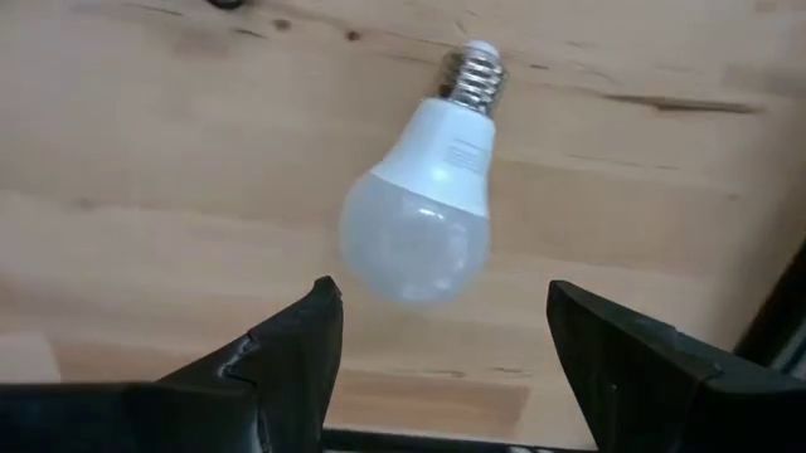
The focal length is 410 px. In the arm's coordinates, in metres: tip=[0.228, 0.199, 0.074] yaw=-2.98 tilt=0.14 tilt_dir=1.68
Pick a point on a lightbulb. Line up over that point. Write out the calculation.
Lightbulb: at (416, 218)
Where the gripper would land: (438, 228)
Gap right in the image ≈ -0.008 m
Gap up in the image ≈ 0.002 m
Image right, in the arm's axes = (cos(yaw), sin(yaw)) = (cos(-2.98), sin(-2.98)) = (-0.987, -0.161)
Image up, in the arm's axes = (-sin(yaw), cos(yaw)) = (0.161, -0.987)
Move = gap right · image right + gap up · image up = -0.008 · (-0.987, -0.161) + 0.002 · (0.161, -0.987) = (0.008, -0.001) m
Goal = tip + move = (0.228, 0.199) + (0.008, -0.001) = (0.236, 0.198) m
Distance to move = √(0.008² + (-0.001)²) = 0.008 m
Lined up before moving (within 0.02 m)? 0.008 < 0.02, so yes
